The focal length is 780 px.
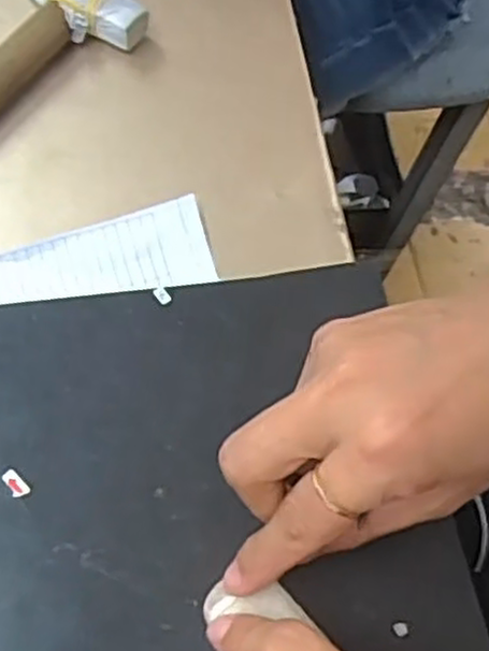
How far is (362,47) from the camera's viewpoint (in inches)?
24.95

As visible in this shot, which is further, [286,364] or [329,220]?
[329,220]

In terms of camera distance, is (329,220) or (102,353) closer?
(102,353)

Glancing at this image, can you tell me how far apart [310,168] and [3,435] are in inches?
7.90

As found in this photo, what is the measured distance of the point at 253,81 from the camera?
41.8cm

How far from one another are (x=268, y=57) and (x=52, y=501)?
26.5 cm

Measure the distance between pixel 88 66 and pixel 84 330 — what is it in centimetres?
16.2

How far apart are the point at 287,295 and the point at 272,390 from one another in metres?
0.043

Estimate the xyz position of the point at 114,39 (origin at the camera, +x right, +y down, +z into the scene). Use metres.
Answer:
(-0.067, -0.146, 0.404)

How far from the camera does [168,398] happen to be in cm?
31.0

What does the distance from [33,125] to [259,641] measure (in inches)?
10.52

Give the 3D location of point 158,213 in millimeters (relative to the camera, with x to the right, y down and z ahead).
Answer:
(-40, -51, 360)

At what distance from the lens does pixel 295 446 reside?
24.8 cm

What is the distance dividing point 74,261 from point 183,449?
106 mm

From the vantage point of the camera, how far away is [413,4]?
0.631 meters

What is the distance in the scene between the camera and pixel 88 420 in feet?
0.983

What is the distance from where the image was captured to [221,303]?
33.1 cm

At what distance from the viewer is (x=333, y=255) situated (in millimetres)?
377

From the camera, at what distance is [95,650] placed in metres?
0.263

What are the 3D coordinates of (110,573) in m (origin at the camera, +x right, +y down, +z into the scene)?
(-0.049, 0.090, 0.276)

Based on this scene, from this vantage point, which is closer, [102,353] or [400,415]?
[400,415]

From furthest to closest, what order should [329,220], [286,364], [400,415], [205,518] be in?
[329,220] → [286,364] → [205,518] → [400,415]

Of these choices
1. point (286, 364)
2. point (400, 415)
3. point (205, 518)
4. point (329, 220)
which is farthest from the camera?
point (329, 220)
